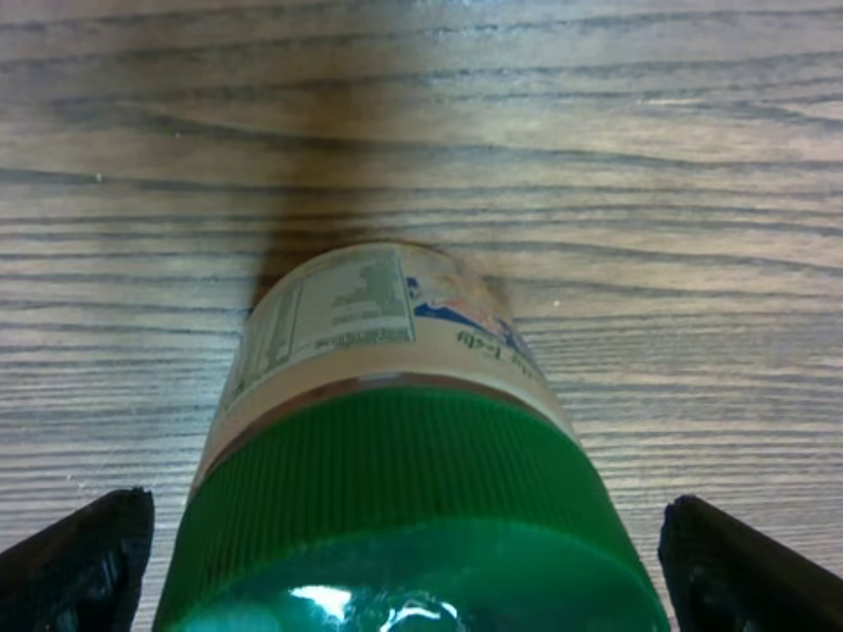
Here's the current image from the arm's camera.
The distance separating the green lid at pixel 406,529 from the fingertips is 0.034 m.
